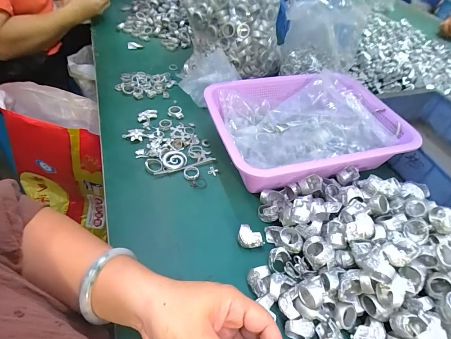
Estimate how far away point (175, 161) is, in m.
0.440
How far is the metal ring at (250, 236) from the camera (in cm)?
35.0
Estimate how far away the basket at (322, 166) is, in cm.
45.7
